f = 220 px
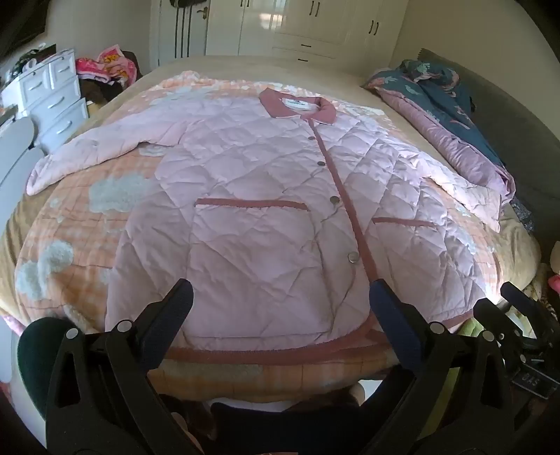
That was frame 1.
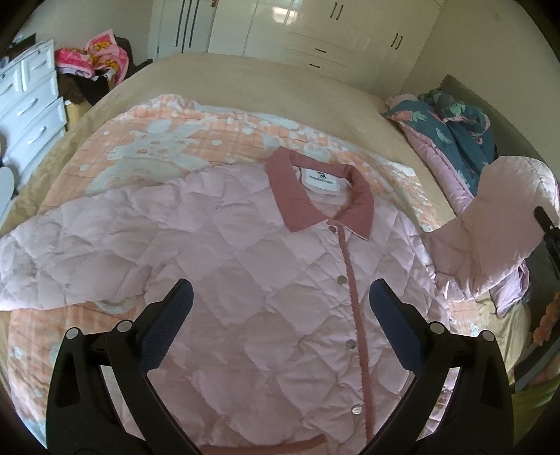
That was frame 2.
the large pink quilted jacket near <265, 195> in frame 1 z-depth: 29 cm.
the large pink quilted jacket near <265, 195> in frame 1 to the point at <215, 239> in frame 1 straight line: 10 cm.
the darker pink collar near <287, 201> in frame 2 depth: 36 cm.
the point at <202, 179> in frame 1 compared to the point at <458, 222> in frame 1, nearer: The point at <202, 179> in frame 1.
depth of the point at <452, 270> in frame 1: 26 cm.
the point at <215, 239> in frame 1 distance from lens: 23 cm.
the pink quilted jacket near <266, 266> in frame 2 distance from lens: 29 cm.
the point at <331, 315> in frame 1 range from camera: 21 cm.
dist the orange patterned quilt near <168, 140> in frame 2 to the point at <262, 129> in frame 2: 24 cm.
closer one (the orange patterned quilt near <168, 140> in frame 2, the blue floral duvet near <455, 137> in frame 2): The orange patterned quilt.
